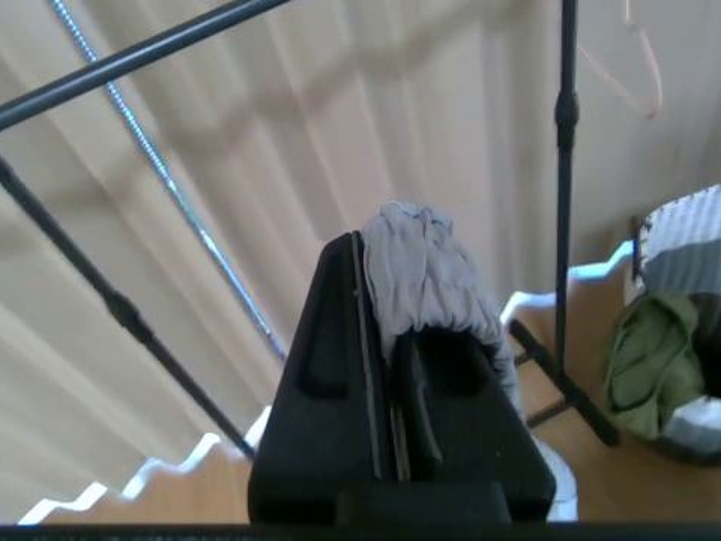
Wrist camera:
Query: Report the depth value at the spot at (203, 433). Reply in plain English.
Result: From where the picture was taken, the spot at (203, 433) is about 137.8cm away.
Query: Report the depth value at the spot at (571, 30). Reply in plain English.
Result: From where the picture was taken, the spot at (571, 30) is about 66.1cm away.
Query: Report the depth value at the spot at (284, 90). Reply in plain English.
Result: From where the picture was taken, the spot at (284, 90) is about 84.5cm away.
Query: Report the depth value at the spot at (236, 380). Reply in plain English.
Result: From where the picture was taken, the spot at (236, 380) is about 129.7cm away.
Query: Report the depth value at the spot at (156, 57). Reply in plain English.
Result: From where the picture was taken, the spot at (156, 57) is about 46.4cm away.
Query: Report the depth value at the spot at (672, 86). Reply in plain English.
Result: From where the picture was taken, the spot at (672, 86) is about 113.3cm away.
